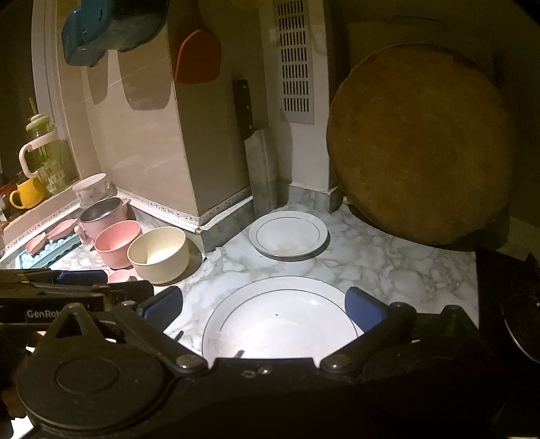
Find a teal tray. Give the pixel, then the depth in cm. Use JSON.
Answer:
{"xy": [47, 252], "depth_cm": 47.6}

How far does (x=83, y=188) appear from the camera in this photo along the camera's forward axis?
1.769ft

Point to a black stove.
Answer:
[506,304]

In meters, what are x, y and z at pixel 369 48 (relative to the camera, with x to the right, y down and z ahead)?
(0.220, -0.379, 0.394)

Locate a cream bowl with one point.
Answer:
(159,253)

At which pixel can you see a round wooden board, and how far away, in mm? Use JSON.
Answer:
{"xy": [419, 145], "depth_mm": 351}

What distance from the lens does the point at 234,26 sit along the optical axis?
0.358 m

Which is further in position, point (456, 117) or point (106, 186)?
point (106, 186)

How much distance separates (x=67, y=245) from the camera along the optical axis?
1.658 ft

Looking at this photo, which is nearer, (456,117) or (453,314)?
(453,314)

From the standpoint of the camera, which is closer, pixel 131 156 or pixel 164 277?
pixel 164 277

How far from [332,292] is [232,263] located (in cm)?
19.2

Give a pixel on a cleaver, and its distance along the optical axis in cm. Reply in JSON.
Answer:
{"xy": [253, 142], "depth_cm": 48.2}

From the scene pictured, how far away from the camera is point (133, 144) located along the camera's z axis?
0.466 m

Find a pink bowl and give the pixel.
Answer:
(116, 243)

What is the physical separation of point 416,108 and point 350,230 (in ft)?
0.913

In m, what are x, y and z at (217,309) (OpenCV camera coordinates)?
(-0.062, 0.105, 0.316)

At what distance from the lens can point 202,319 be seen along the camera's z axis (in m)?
0.345

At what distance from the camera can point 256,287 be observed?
0.351 metres

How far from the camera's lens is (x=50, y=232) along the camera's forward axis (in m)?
0.512

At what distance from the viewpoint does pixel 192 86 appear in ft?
1.131

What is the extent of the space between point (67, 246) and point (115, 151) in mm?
278

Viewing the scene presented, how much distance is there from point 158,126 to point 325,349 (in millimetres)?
429
